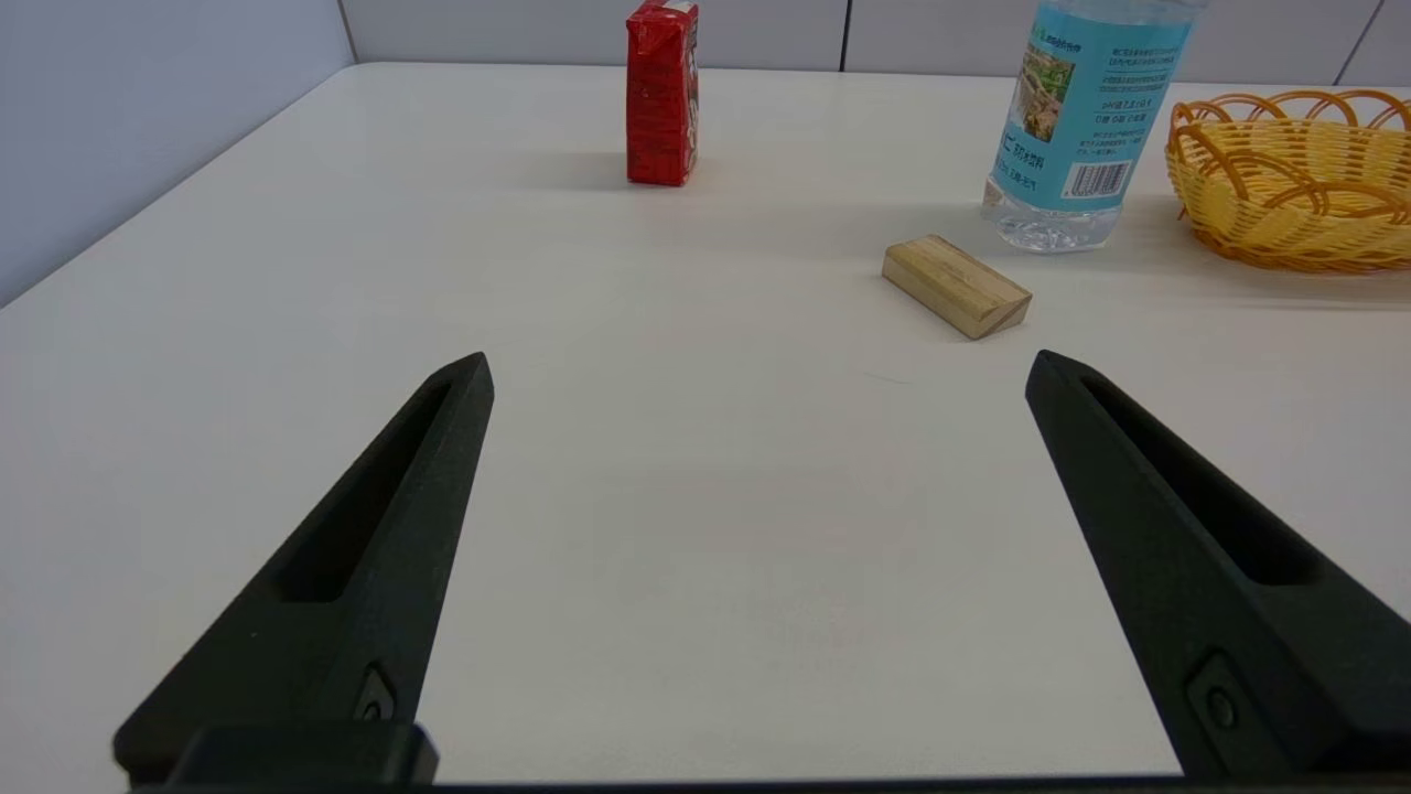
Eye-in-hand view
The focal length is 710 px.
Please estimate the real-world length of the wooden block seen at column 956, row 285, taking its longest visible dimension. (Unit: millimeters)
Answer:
About 66 millimetres
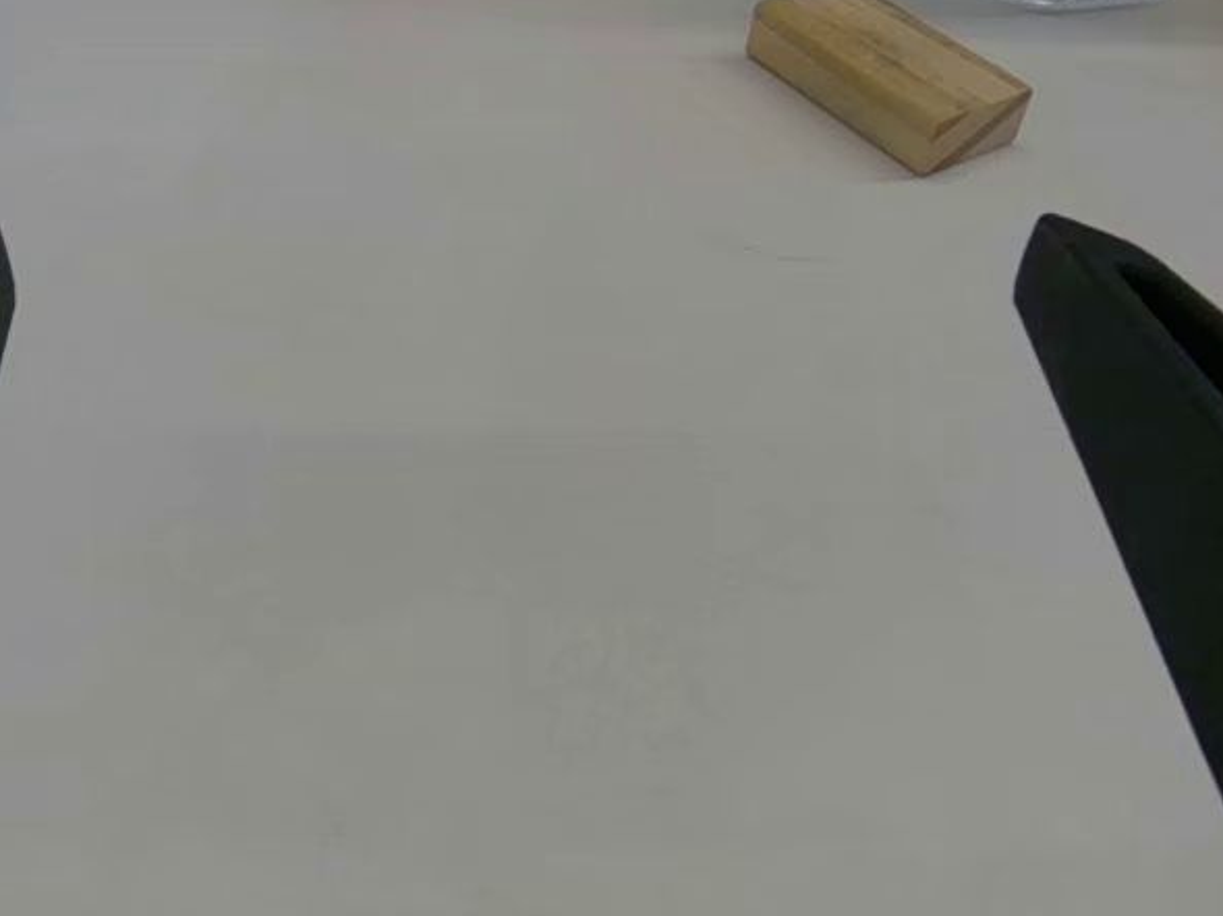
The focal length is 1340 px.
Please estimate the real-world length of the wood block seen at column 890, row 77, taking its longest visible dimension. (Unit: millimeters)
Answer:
About 66 millimetres
